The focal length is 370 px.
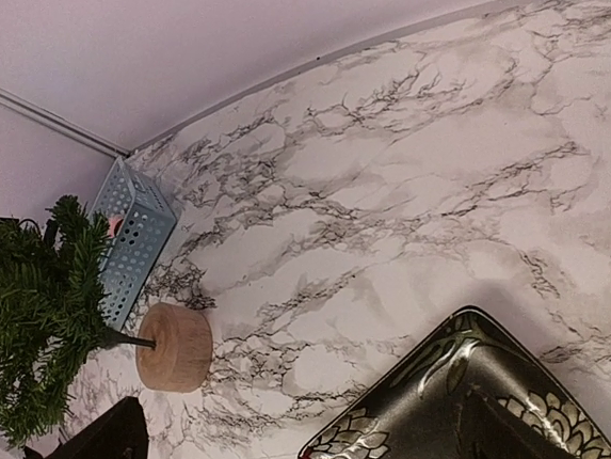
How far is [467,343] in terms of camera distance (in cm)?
21.9

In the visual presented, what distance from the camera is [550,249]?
0.219 m

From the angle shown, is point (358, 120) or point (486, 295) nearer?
point (486, 295)

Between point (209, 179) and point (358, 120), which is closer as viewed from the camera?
point (358, 120)

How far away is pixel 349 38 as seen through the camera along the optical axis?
1.453 feet

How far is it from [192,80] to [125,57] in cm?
12.8

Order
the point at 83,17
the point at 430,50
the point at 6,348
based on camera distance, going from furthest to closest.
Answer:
the point at 83,17
the point at 430,50
the point at 6,348

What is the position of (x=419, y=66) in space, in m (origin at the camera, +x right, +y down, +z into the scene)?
(0.119, -0.170, 0.347)

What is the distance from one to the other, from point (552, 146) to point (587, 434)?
206mm

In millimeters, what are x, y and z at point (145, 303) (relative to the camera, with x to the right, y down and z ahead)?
(-258, 119, 547)

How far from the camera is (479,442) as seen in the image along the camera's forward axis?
0.081m

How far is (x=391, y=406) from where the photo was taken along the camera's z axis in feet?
0.789

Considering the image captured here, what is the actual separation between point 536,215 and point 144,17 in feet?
1.775

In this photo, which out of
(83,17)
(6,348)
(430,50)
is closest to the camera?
(6,348)

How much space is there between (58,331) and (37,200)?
0.645 m

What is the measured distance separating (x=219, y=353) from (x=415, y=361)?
243mm

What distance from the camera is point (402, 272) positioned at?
0.952 feet

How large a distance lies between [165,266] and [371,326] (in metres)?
0.363

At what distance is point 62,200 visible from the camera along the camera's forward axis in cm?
31.4

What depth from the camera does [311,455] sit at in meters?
0.254

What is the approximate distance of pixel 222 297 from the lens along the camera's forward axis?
42.4 cm

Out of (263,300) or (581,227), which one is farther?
(263,300)

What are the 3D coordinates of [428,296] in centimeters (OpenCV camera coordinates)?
(9.4, 5.1, 27.0)
